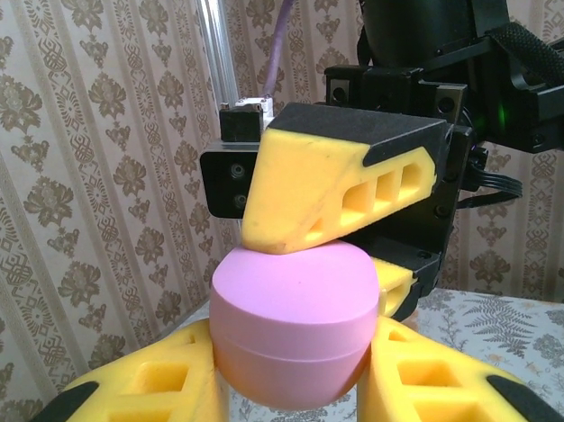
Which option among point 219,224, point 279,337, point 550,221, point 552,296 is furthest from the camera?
point 219,224

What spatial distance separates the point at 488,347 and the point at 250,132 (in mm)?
510

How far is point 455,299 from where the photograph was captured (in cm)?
62.3

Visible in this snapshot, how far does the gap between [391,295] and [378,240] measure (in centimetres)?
3.0

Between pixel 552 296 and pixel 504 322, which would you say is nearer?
pixel 504 322

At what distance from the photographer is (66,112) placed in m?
0.52

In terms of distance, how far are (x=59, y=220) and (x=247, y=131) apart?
0.46m

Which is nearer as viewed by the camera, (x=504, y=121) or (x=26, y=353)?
(x=504, y=121)

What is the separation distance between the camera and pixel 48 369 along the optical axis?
507 millimetres

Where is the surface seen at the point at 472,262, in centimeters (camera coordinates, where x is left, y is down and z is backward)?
(-37.3, 10.0, -67.9)

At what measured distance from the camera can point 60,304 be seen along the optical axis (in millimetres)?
521

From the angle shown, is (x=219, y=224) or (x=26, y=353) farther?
(x=219, y=224)

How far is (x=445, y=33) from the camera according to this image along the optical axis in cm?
17.3

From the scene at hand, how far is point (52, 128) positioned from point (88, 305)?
0.911ft

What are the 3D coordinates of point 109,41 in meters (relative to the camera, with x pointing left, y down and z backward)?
(0.285, -0.280, -0.576)

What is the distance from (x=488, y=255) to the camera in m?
0.66

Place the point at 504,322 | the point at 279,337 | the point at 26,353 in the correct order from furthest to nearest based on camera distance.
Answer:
the point at 504,322
the point at 26,353
the point at 279,337

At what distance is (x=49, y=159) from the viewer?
50.3 cm

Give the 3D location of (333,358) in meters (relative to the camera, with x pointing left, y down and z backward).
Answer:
(-0.010, 0.029, -0.068)

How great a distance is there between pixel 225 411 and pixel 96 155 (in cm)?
57.9

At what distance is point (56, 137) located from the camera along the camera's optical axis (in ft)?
1.67

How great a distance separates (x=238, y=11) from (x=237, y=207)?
68.8 centimetres

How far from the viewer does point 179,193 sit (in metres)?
0.72
